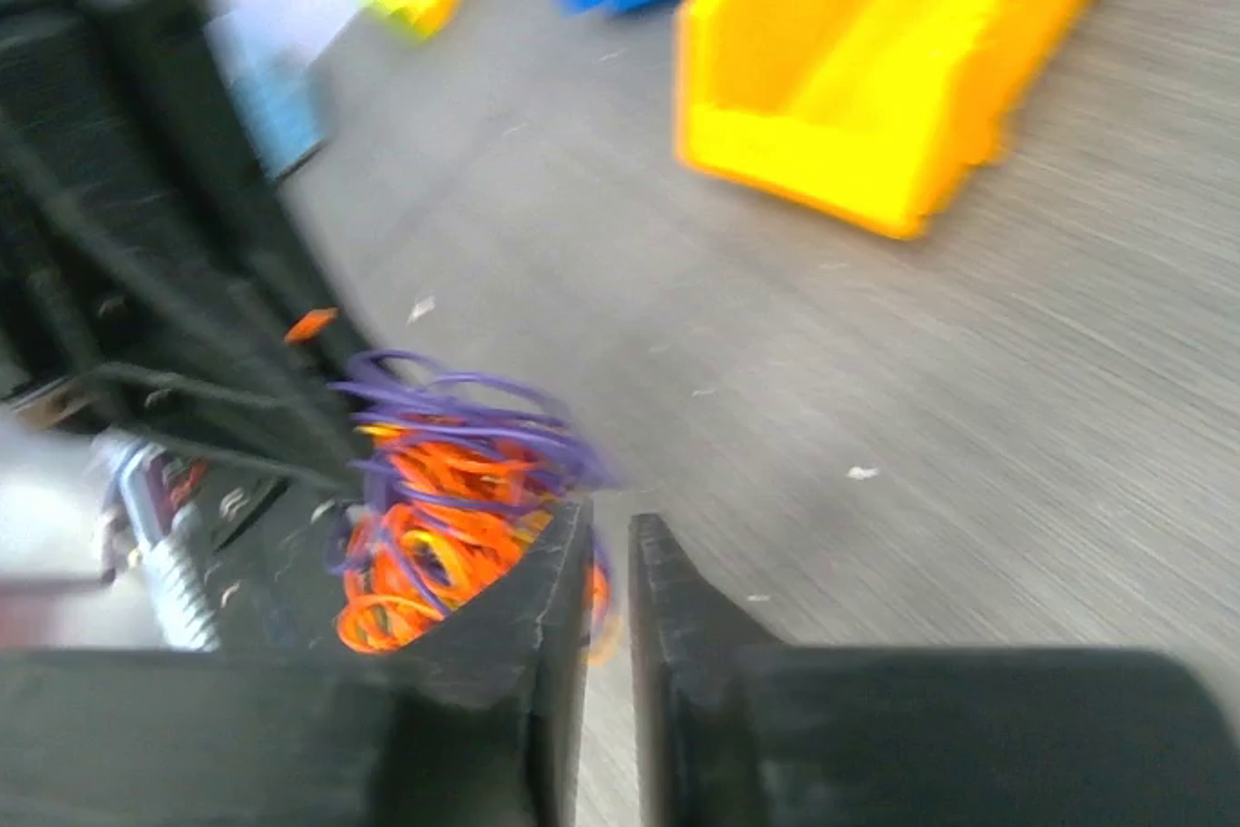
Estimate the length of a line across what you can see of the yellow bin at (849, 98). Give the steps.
Physical size ~ 13.5 cm
Opposite edges: (679, 119), (1005, 119)
Size in pixels = 1005 - 679 = 326 px
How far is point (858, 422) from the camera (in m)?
0.309
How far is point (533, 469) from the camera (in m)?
0.179
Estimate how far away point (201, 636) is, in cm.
44.3
